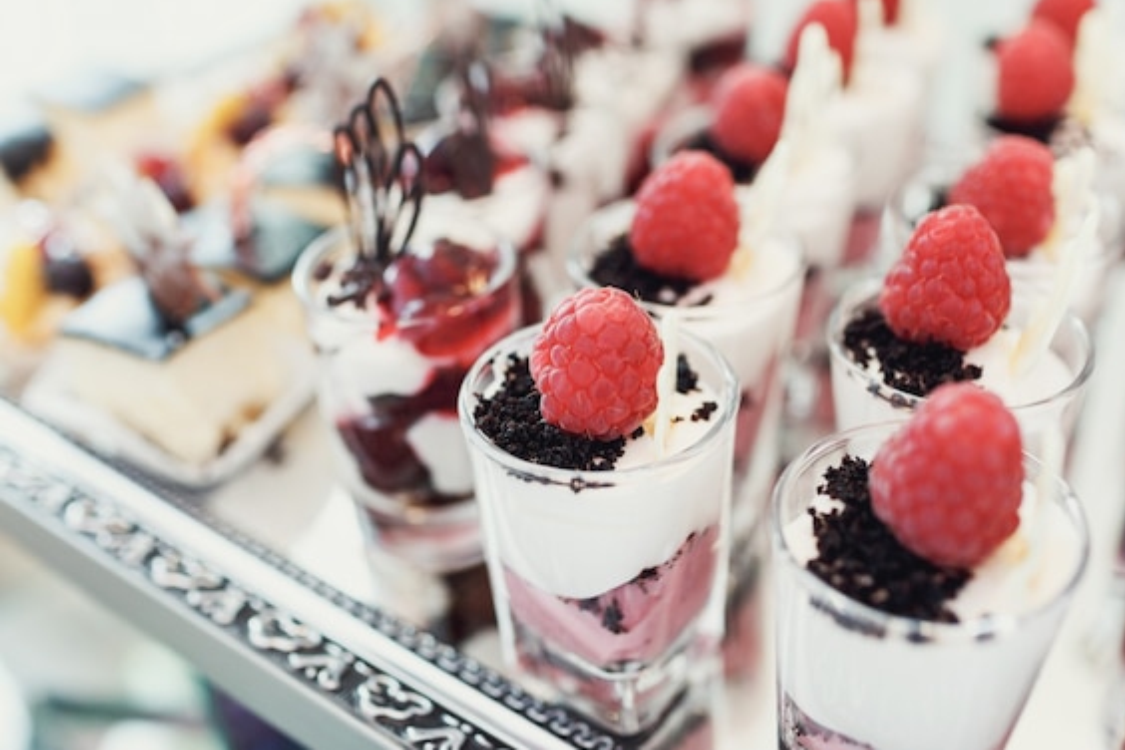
estimated 3D distance, the white chocolate stick @ (1066, 262) to the layered dessert @ (401, 342)	125 mm
distance from camera to point (1032, 230)	356 mm
d(point (1032, 230), the curled chocolate garnish @ (377, 186))	130 mm
the curled chocolate garnish @ (377, 186) depth	356 mm
the dessert glass @ (611, 551) distance from viewpoint	299 mm
Euclidean distance the dessert glass @ (611, 551) to point (601, 383)	28 mm
foreground pick, the red raspberry on dessert @ (952, 477) vs the layered dessert @ (401, 342)	the red raspberry on dessert
the white chocolate stick @ (1066, 262) distance to camera	299 mm
